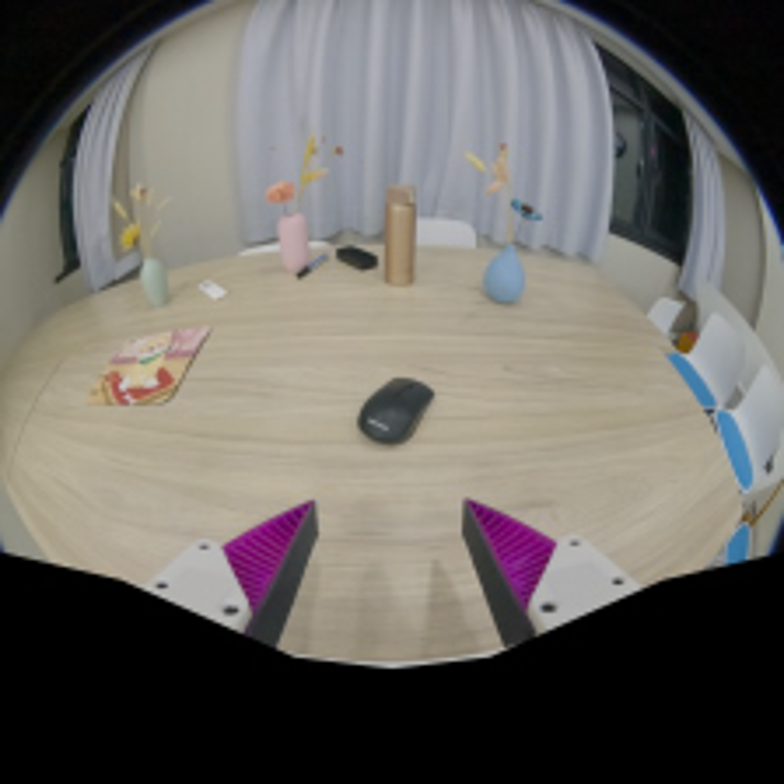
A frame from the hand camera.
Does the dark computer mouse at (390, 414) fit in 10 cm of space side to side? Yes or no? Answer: Yes.
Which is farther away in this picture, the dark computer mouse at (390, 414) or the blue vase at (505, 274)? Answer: The blue vase.
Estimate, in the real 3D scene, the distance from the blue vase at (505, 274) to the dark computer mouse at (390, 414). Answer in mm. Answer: 397 mm.
